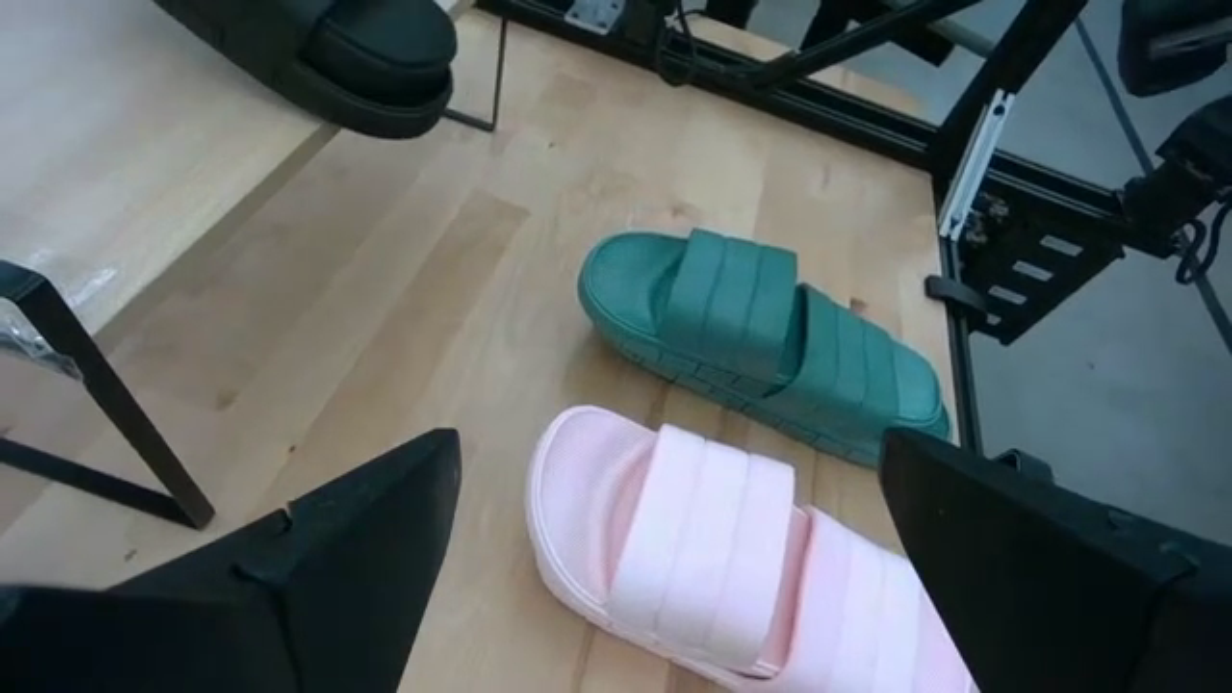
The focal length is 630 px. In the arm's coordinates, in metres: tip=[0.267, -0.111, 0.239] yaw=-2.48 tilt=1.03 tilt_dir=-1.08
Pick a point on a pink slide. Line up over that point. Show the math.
Pink slide: pixel (713, 549)
Where the gripper would land: below the picture
Error right in the picture ≈ 0.075 m
Error up in the picture ≈ 0.048 m
Picture right, in the arm's axes = (cos(yaw), sin(yaw)) = (cos(-2.48), sin(-2.48)) = (-0.789, -0.614)
Picture up, in the arm's axes = (-sin(yaw), cos(yaw)) = (0.614, -0.789)
Move = error right × picture right + error up × picture up = 0.075 × (-0.789, -0.614) + 0.048 × (0.614, -0.789) = (-0.030, -0.084) m
New position = tip + move = (0.267, -0.111) + (-0.030, -0.084) = (0.237, -0.195) m
Length of the move = √((-0.030)² + (-0.084)²) = 0.089 m
Lined up already (within 0.02 m)? 0.089 ≥ 0.02, so no
